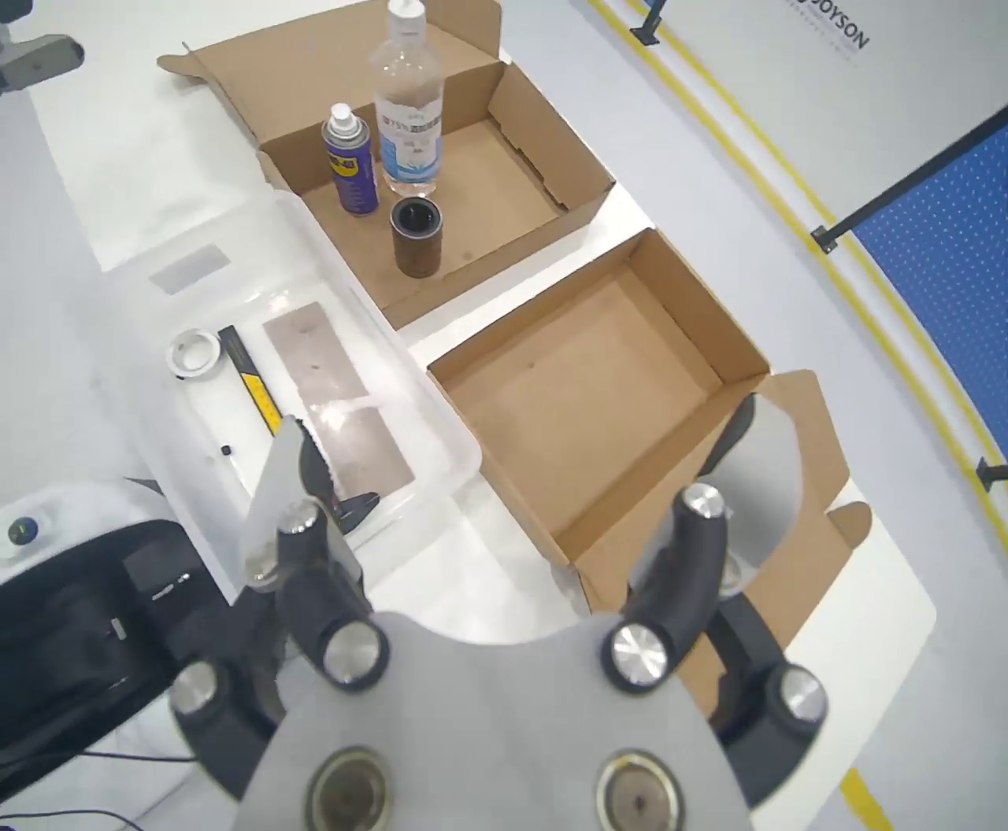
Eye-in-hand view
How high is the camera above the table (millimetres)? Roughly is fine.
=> It's 389 millimetres up.
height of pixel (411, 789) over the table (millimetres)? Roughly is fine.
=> It's 332 millimetres up.
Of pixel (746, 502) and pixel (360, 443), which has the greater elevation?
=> It's pixel (746, 502).
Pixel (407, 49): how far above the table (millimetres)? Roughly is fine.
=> Its height is 157 millimetres.
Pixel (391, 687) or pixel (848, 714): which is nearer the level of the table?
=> It's pixel (848, 714).
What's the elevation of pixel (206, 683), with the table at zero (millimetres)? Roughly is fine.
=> Its height is 308 millimetres.
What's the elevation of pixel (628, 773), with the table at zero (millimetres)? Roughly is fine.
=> It's 337 millimetres up.
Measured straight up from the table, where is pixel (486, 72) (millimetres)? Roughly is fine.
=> Its height is 57 millimetres.
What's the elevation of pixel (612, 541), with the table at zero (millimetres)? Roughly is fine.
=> Its height is 66 millimetres.
